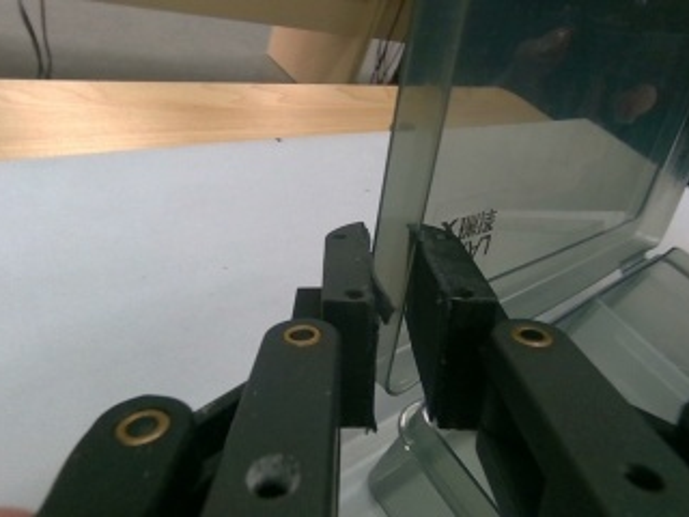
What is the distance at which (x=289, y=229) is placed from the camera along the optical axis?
8.09 inches

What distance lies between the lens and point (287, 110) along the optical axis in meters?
0.34

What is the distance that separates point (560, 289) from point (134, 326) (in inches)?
6.42

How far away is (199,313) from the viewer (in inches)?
6.20

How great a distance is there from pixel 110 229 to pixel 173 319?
4.7 centimetres

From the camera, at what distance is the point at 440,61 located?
8.6cm

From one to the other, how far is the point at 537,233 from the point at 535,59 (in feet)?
0.22

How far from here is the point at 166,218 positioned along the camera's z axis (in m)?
0.18

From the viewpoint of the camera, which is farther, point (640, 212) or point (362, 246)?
point (640, 212)

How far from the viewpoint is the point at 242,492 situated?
0.160 feet

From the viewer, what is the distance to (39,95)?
25.0cm

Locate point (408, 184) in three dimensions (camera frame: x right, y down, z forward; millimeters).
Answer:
(13, -15, 97)

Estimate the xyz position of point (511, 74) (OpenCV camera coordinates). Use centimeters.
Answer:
(4.9, -5.4, 13.7)

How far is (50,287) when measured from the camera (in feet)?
0.48

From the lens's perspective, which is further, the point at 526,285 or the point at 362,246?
the point at 526,285

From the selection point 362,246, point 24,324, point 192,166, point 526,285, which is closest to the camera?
point 362,246

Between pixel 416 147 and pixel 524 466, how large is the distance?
59mm

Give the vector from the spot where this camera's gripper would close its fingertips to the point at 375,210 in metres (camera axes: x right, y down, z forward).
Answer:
(0.007, -0.027, 0.128)

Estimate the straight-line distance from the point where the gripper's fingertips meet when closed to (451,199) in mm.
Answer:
39

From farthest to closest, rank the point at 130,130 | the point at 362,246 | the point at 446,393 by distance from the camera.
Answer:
the point at 130,130, the point at 362,246, the point at 446,393

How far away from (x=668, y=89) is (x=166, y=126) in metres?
0.26

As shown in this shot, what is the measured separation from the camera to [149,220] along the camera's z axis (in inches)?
7.13

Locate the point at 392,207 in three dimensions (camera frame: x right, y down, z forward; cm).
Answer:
(1.0, -1.1, 9.9)

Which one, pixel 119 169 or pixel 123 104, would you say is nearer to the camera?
pixel 119 169

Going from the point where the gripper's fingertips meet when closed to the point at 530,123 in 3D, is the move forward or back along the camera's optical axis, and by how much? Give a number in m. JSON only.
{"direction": "forward", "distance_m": 0.049}

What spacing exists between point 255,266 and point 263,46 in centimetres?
229.3

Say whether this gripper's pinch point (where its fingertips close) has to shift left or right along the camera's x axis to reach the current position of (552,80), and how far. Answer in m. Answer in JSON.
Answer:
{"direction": "right", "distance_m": 0.062}
